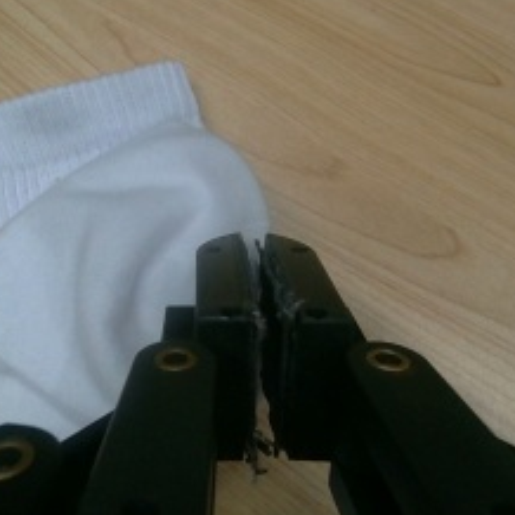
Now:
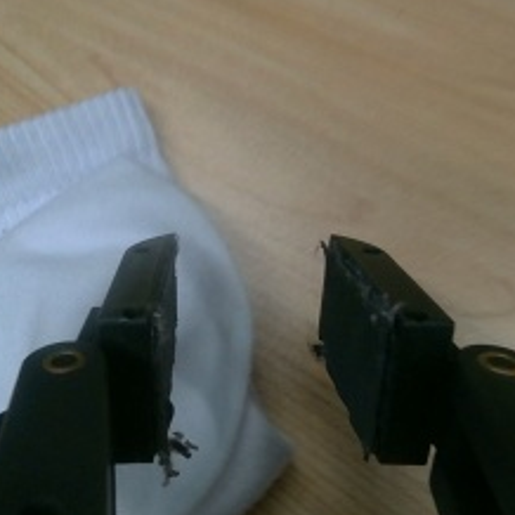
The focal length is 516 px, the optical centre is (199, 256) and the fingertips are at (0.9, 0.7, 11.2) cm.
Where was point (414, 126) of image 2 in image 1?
[382, 102]
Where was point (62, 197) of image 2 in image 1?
[113, 153]
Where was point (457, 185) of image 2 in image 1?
[415, 152]
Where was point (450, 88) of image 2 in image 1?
[413, 73]
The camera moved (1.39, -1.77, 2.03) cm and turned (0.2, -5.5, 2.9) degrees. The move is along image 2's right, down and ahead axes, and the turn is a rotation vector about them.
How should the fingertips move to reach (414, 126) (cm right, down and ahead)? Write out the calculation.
In image 1: (382, 102)
Lens distortion: small
Without the rotation = (382, 102) rotated by (-0.2, 5.5, -2.9) degrees = (431, 87)
Shift in y = 87 - 126 = -39 px
Pixels from centre = 87 - 256 = -169 px
Depth = (focal length · move down - pixels from centre · move ahead) / shift = (516 · (-1.77) - (-169) · 2.03) / (-39) = (-913.32 - (-343.07)) / (-39) = -570.25 / (-39) = 14.6 cm
Right of the camera = (x - centre x) · depth / focal length = (414 - 199) · 14.6 / 516 = 6.1 cm
Down from the camera = (y - centre y) · depth / focal length = (126 - 256) · 14.6 / 516 = -3.7 cm
From the fingertips = (right, down, depth) - fingertips = (6.1, -3.7, 14.6) - (0.9, 0.7, 11.2) = (5.2, -4.4, 3.4) cm
Between the fingers? no
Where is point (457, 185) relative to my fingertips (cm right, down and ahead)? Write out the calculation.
In image 1: (415, 152)
Lens distortion: small
Without the rotation = (415, 152) rotated by (-0.2, 5.5, -2.9) degrees = (470, 137)
Shift in y = 137 - 185 = -48 px
Pixels from centre = 137 - 256 = -119 px
Depth = (focal length · move down - pixels from centre · move ahead) / shift = (516 · (-1.77) - (-119) · 2.03) / (-48) = (-913.32 - (-241.57)) / (-48) = -671.75 / (-48) = 14.0 cm
Right of the camera = (x - centre x) · depth / focal length = (457 - 199) · 14.0 / 516 = 7.0 cm
Down from the camera = (y - centre y) · depth / focal length = (185 - 256) · 14.0 / 516 = -1.9 cm
From the fingertips = (right, down, depth) - fingertips = (7.0, -1.9, 14.0) - (0.9, 0.7, 11.2) = (6.1, -2.6, 2.8) cm
Between the fingers? no
